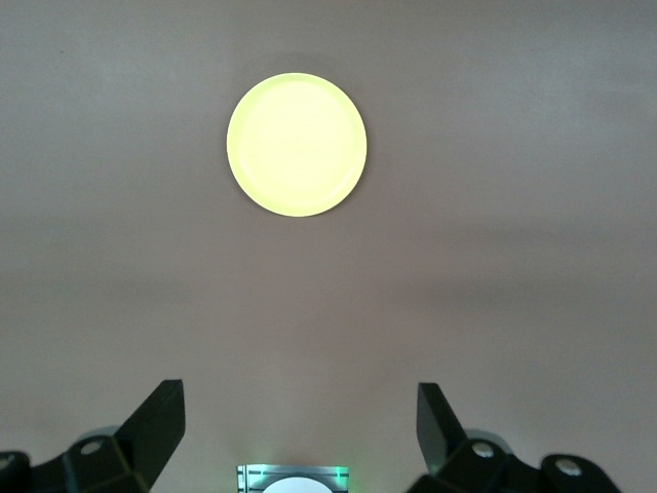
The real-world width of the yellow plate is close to 0.189m.
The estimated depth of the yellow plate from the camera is 0.540m.
